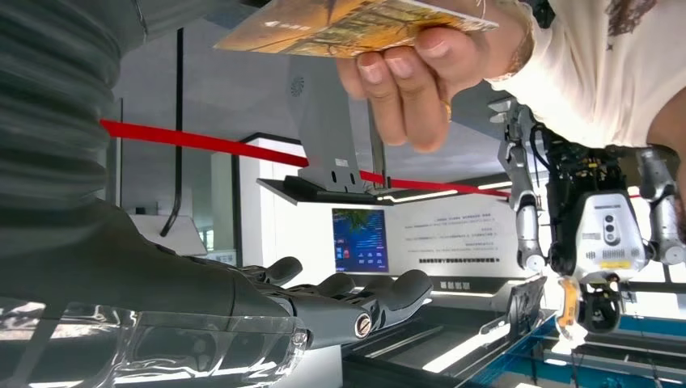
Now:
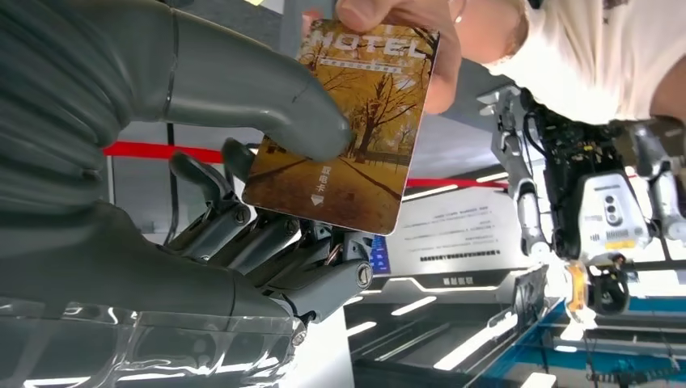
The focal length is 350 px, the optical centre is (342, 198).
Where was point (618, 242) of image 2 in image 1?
[613, 261]
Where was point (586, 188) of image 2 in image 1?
[587, 206]
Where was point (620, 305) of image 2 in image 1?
[610, 324]
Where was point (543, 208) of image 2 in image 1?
[543, 220]
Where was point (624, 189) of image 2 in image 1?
[624, 209]
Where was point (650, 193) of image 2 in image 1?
[651, 215]
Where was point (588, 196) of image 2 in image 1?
[588, 213]
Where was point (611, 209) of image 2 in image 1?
[609, 228]
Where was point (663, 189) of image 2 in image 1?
[664, 212]
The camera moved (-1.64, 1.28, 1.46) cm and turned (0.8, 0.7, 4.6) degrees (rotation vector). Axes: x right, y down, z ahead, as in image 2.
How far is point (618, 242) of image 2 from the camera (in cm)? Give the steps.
Match in image 1: (613, 261)
Lens distortion: small
Without the rotation = (613, 261) rotated by (-0.8, -0.7, -4.6) degrees = (611, 244)
Shift in x = 611 - 618 = -7 px, too small to triangulate
Depth ≈ 148.1 cm
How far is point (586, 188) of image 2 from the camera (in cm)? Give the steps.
Match in image 1: (587, 206)
Lens distortion: small
Without the rotation = (587, 206) rotated by (-0.8, -0.7, -4.6) degrees = (581, 191)
Shift in x = 581 - 586 = -5 px, too small to triangulate
Depth ≈ 153.0 cm
